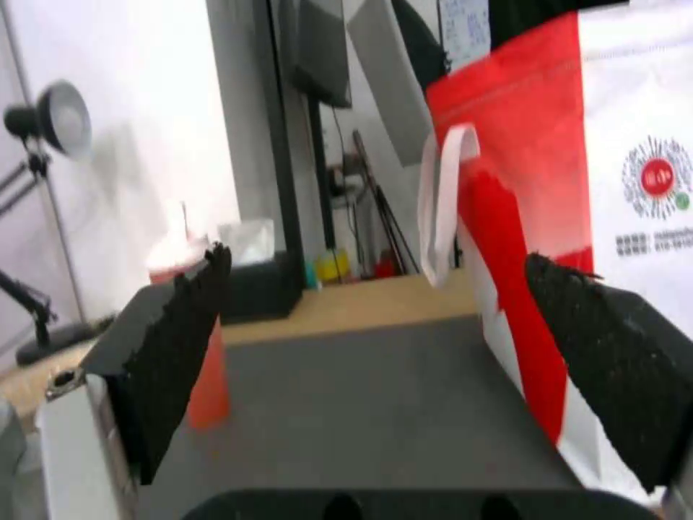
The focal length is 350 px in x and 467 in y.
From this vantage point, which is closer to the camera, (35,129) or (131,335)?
(131,335)

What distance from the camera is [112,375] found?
69mm

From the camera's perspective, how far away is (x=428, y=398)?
0.444 metres

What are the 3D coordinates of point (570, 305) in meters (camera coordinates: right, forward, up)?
(0.064, 0.100, -0.010)

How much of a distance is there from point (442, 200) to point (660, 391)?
0.267m

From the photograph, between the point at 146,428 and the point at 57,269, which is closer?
the point at 146,428

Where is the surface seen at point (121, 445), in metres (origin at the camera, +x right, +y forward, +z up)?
(-0.047, 0.072, -0.029)

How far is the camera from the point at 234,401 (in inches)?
20.21

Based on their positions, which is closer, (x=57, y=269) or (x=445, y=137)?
(x=445, y=137)

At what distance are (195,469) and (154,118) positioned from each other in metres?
0.757

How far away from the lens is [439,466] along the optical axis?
0.350 meters

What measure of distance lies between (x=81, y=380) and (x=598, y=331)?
118mm

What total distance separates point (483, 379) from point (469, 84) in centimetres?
28.2

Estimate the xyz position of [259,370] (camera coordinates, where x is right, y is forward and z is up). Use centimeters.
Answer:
(-14.7, 58.2, -13.9)

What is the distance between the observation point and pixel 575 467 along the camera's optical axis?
0.290m

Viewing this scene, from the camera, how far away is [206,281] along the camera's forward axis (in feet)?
0.346

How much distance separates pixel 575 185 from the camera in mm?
264

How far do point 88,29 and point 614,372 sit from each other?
119.3cm

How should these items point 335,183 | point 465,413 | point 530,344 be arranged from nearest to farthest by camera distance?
point 530,344
point 465,413
point 335,183

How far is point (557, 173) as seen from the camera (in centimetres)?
27.2

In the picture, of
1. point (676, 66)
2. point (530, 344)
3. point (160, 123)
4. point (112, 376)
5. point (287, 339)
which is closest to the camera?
point (112, 376)

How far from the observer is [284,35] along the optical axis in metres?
0.841

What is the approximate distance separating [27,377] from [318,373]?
442 millimetres
